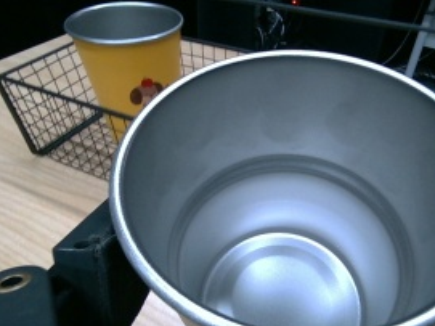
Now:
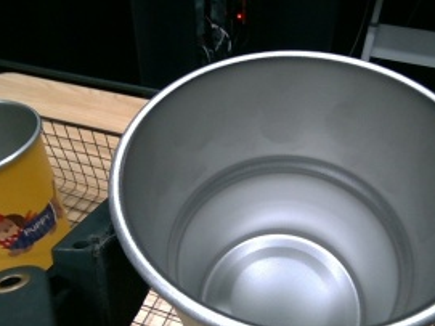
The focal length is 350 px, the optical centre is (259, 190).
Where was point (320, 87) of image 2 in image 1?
moved
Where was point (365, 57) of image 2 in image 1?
[417, 47]
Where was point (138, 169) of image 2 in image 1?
on the gripper
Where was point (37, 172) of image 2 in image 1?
[176, 55]
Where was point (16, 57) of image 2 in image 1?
hidden
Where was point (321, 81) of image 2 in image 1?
moved
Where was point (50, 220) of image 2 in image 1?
hidden
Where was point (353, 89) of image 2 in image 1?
moved
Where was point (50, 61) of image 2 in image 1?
hidden
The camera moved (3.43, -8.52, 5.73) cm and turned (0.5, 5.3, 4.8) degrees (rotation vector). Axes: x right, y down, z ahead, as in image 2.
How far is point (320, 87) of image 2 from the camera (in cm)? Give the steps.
Match in image 1: it moved, so can't triangulate
Depth ≈ 9.4 cm
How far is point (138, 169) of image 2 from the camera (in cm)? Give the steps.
Match in image 1: it moves with the camera, so can't triangulate
Depth ≈ 7.6 cm
